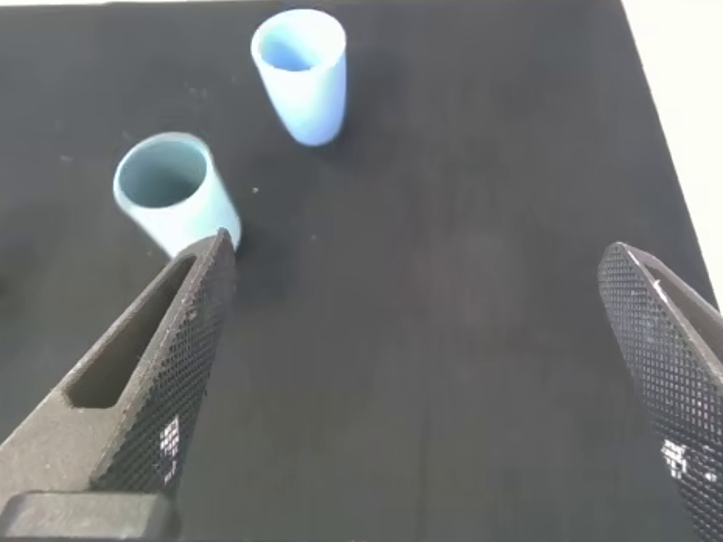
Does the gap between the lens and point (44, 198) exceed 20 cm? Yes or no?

yes

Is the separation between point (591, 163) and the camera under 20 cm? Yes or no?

no

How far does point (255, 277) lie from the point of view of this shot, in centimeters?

44 cm

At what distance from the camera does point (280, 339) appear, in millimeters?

416 mm

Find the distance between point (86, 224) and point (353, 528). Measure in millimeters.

361 mm

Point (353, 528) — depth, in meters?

0.35 m

